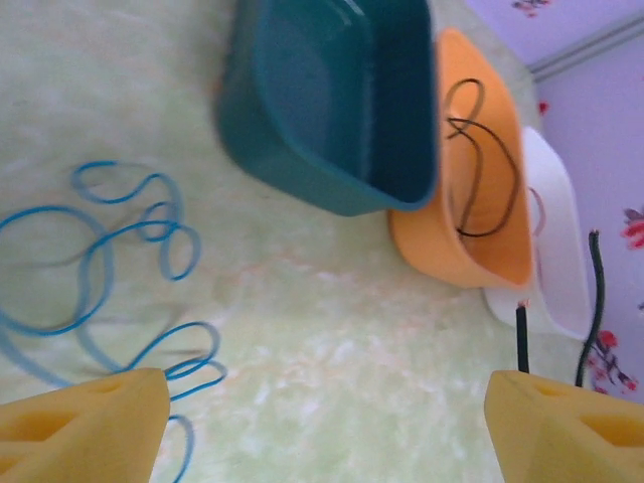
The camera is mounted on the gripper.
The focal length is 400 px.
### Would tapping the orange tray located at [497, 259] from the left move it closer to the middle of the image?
no

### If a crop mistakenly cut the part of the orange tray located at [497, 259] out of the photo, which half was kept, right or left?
left

